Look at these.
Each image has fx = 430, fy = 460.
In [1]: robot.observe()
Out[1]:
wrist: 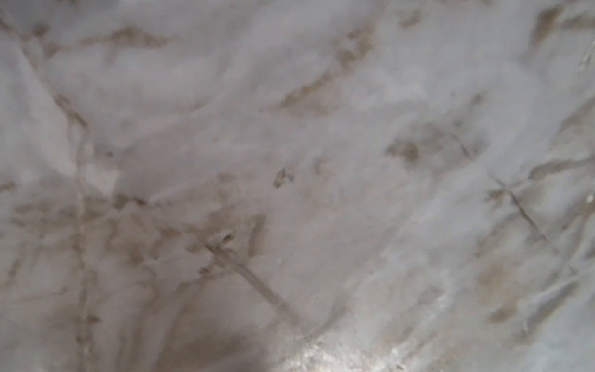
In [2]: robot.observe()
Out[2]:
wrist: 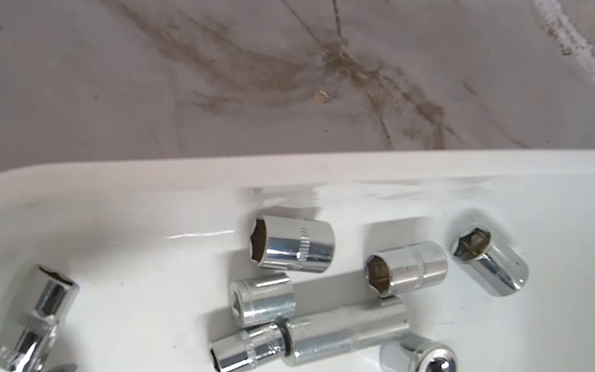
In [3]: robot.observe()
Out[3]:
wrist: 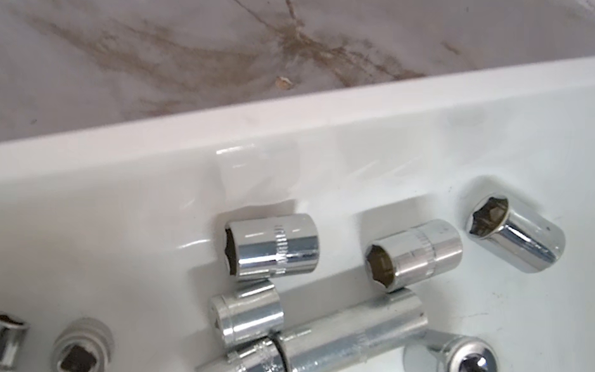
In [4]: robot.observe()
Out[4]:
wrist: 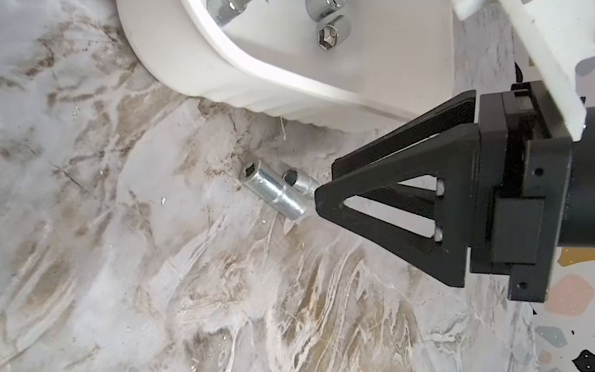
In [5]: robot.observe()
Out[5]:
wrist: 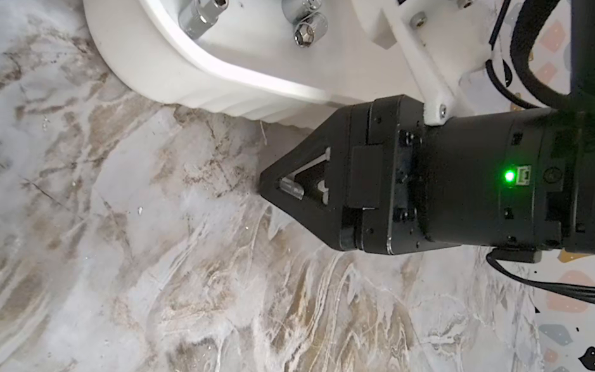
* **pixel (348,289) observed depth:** 332 millimeters
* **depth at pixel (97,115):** 204 millimeters
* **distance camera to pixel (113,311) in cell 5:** 189 millimeters
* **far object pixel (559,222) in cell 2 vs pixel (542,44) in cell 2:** Pixel (542,44) in cell 2
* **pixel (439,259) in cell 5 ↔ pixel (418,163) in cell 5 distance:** 264 millimeters
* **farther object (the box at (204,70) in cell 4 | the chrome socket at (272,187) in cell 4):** The chrome socket
